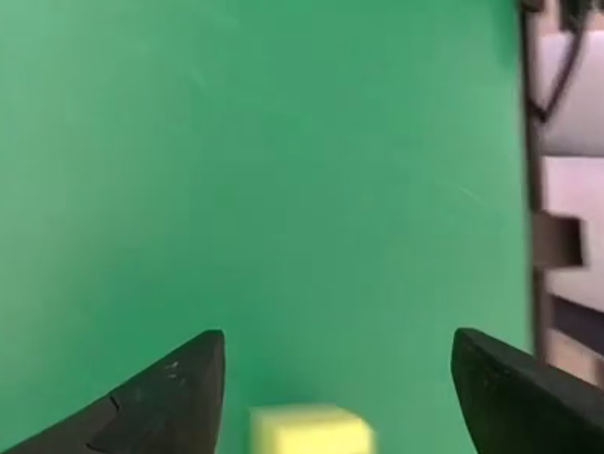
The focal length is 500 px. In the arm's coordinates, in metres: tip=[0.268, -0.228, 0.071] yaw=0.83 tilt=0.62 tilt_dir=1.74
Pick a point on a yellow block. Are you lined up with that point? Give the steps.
Yellow block: at (312, 440)
Where the gripper would land if lowered straight down: (237, 347)
Gap right in the picture: about 0.016 m
Gap up in the picture: about -0.029 m
Picture right, in the arm's axes = (cos(yaw), sin(yaw)) = (cos(0.83), sin(0.83)) = (0.675, 0.738)
Picture up, in the arm's axes = (-sin(yaw), cos(yaw)) = (-0.738, 0.675)
Move = gap right * picture right + gap up * picture up = 0.016 * (0.675, 0.738) + (-0.029) * (-0.738, 0.675) = (0.032, -0.008) m
Target = tip + move = (0.268, -0.228) + (0.032, -0.008) = (0.300, -0.236) m
Length of the move = sqrt(0.032^2 + (-0.008)^2) = 0.033 m
Lined up (within 0.02 m)? 0.033 >= 0.02, so no
